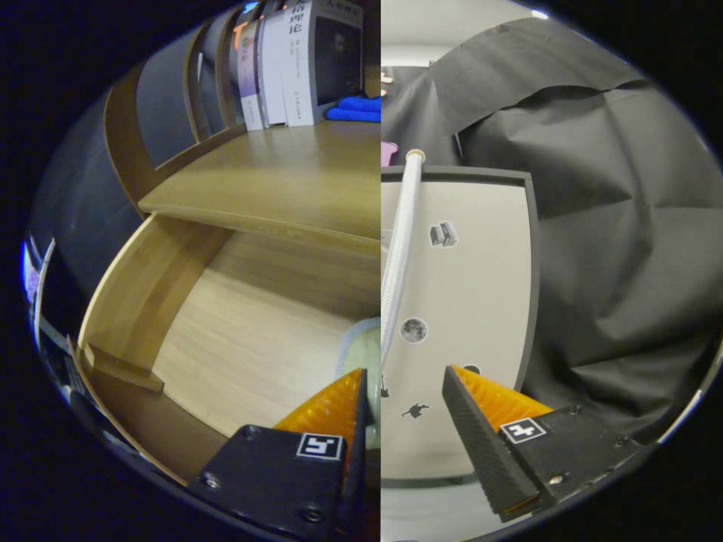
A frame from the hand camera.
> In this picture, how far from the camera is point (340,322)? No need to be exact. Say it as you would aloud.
Twenty centimetres
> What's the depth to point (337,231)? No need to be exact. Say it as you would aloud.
Nine centimetres
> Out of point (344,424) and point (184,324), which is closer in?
Point (344,424)
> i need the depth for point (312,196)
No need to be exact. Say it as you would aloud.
Eleven centimetres
